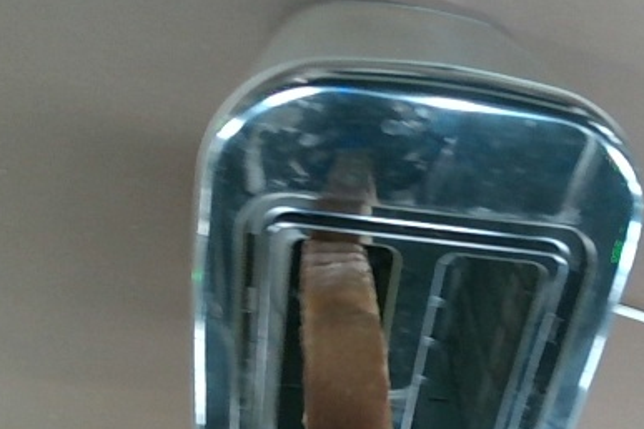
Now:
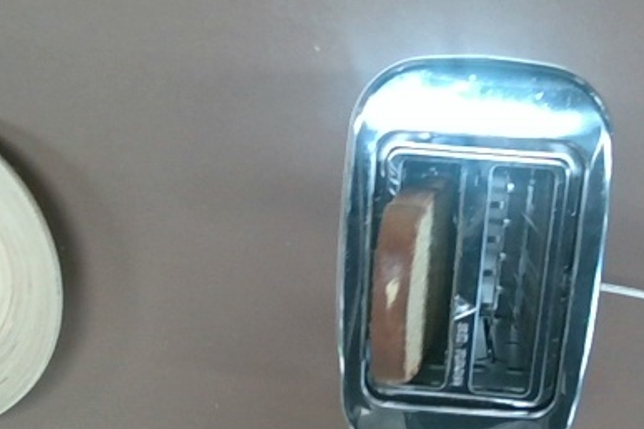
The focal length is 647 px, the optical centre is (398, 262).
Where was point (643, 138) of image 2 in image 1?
[632, 114]
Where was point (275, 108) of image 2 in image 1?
[100, 33]
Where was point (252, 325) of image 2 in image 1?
[91, 327]
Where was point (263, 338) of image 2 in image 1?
[108, 343]
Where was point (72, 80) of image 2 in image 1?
out of view
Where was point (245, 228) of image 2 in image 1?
[69, 204]
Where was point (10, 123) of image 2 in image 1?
out of view
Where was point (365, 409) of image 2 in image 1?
out of view
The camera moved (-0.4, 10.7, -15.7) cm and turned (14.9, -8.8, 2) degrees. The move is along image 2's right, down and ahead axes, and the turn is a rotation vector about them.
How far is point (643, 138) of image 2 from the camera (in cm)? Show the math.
In image 1: (632, 114)
Lens distortion: small
Corrected for the turn = (632, 114) rotated by (-14.9, 8.8, -2) degrees = (741, 271)
Shift in y = 271 − 138 = 133 px
Pixels from centre = 271 − 262 = 9 px
Depth = (focal length × move down − pixels from centre × move ahead) / shift = (647 × 10.7 − 9 × (-15.7)) / 133 = (6922.9 − (-141.3)) / 133 = 7064.2 / 133 = 53.1 cm
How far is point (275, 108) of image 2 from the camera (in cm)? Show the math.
In image 1: (100, 33)
Lens distortion: small
Corrected for the turn = (100, 33) rotated by (-14.9, 8.8, -2) degrees = (221, 225)
Shift in y = 225 − 108 = 117 px
Pixels from centre = 225 − 262 = -37 px
Depth = (focal length × move down − pixels from centre × move ahead) / shift = (647 × 10.7 − (-37) × (-15.7)) / 117 = (6922.9 − 580.9) / 117 = 6342 / 117 = 54.2 cm
